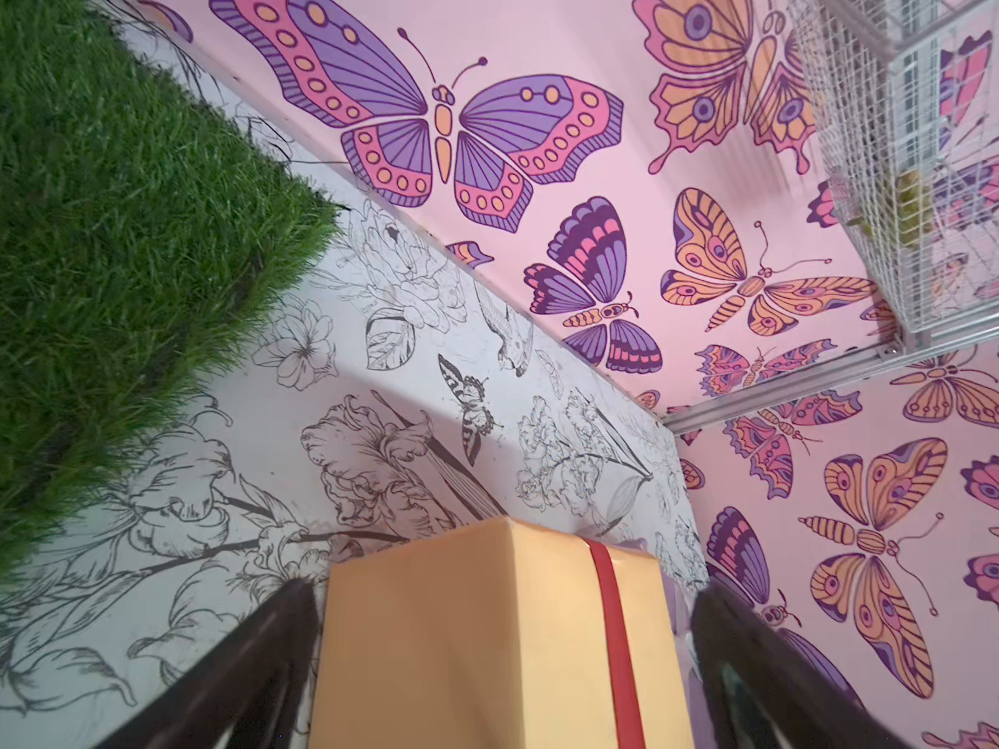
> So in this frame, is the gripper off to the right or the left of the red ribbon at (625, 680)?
left
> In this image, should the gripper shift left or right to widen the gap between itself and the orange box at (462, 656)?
right
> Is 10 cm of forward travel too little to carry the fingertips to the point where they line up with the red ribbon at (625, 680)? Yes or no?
no
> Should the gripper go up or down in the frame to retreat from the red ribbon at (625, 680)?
up
